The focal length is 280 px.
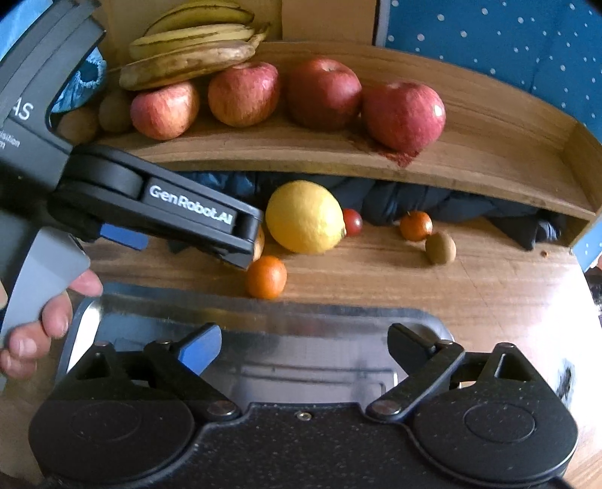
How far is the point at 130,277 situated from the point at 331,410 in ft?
0.756

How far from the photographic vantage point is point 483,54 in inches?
7.40

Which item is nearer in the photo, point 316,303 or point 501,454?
point 501,454

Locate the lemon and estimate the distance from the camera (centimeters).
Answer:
(305, 216), 19.8 centimeters

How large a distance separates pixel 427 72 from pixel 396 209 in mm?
149

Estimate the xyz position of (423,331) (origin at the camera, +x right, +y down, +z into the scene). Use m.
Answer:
(0.085, 0.052, 0.184)

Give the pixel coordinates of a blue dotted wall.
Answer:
(508, 38)

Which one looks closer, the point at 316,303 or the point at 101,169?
the point at 101,169

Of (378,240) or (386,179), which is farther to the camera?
(378,240)

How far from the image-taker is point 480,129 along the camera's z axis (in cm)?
24.8

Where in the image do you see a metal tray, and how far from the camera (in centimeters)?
(263, 316), 19.0 centimeters

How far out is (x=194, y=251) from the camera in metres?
0.236

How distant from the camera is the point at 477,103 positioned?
22.9 centimetres

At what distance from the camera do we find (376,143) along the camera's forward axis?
0.220 metres

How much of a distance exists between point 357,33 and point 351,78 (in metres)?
0.073

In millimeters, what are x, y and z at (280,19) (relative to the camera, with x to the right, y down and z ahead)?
(-23, -233, 198)

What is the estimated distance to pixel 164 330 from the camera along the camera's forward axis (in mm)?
191

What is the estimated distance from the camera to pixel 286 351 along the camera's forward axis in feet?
0.613

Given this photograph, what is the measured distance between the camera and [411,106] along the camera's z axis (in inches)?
6.83

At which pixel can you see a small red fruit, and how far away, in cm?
(353,222), 23.4 cm

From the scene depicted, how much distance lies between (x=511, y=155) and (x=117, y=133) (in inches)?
16.91
